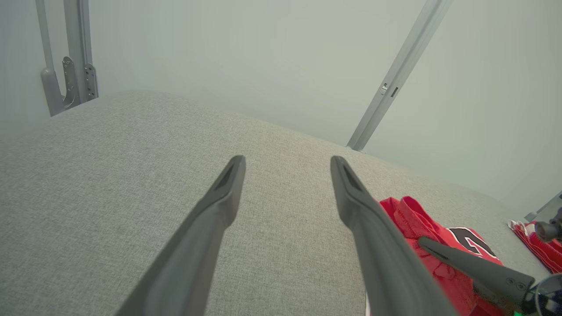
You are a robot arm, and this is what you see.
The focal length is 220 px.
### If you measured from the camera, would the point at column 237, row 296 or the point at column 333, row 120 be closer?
the point at column 237, row 296

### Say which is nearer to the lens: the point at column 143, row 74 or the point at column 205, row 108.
the point at column 205, row 108

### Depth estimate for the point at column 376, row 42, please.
approx. 0.649 m

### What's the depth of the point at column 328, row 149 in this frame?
approx. 0.450 m

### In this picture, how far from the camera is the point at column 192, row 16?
approx. 0.634 m

